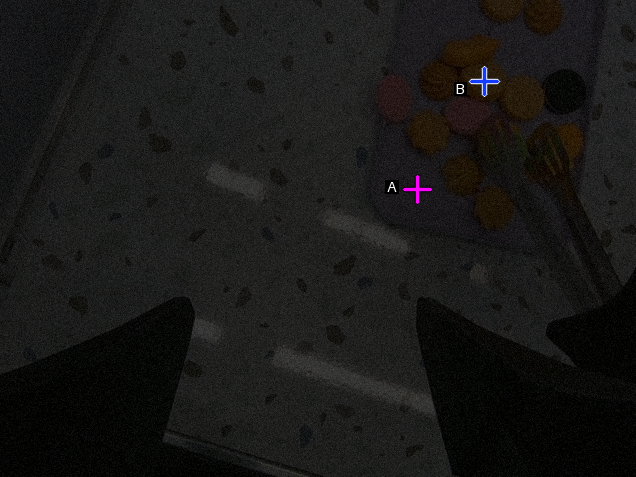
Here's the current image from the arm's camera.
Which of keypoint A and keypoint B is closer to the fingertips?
Keypoint A

